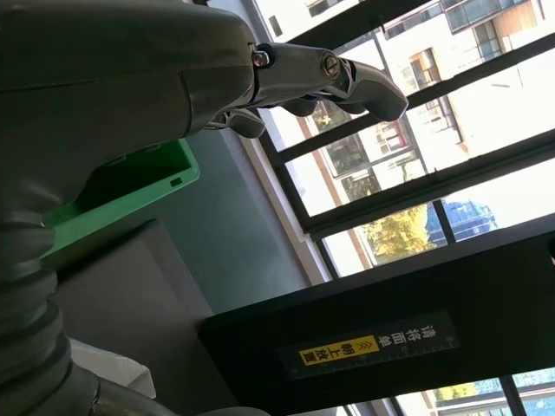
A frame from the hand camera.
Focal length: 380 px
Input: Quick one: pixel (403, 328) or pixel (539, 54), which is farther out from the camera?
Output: Pixel (539, 54).
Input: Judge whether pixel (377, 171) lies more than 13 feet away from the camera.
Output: Nope.
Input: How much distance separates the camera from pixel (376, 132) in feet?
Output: Maybe 9.5 feet.
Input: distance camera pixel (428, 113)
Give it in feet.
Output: Looks like 8.9 feet.
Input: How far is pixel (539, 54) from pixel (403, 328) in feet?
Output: Estimated: 9.3 feet.
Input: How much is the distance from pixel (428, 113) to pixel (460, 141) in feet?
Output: Close to 1.0 feet.
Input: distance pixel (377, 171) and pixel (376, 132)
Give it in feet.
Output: Close to 1.0 feet.
